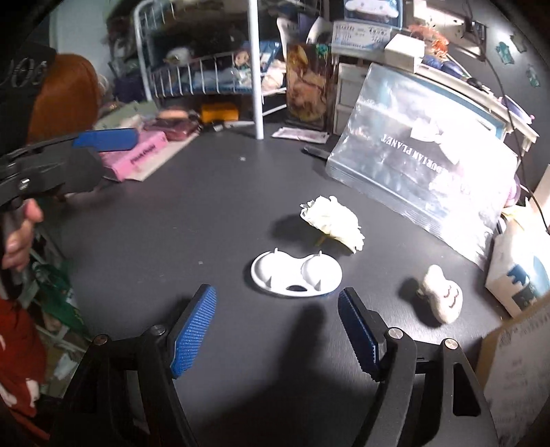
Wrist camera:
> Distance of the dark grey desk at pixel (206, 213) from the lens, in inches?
Around 8 in.
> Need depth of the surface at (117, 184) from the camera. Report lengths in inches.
Around 10 in.
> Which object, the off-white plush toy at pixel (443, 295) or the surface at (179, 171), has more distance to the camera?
The surface at (179, 171).
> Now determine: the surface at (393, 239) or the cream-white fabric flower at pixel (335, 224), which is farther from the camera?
The surface at (393, 239).
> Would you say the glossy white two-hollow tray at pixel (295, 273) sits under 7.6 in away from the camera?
Yes.
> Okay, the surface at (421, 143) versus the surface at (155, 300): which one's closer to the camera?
The surface at (155, 300).
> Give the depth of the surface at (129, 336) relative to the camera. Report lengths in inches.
Around 5 in.
